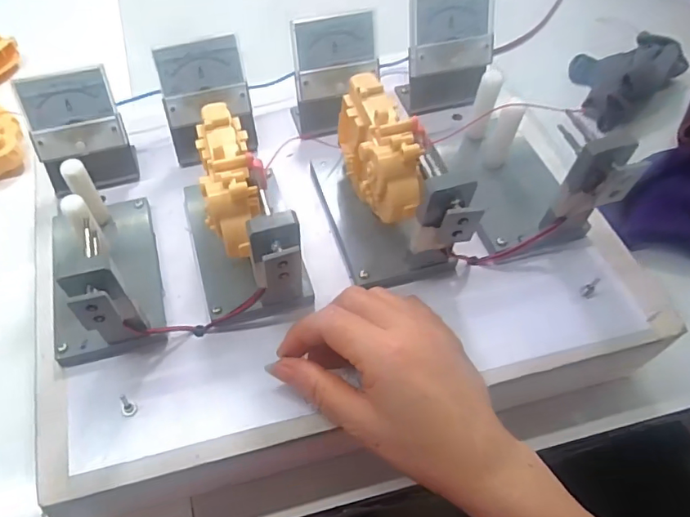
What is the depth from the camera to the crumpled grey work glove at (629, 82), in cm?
50.6
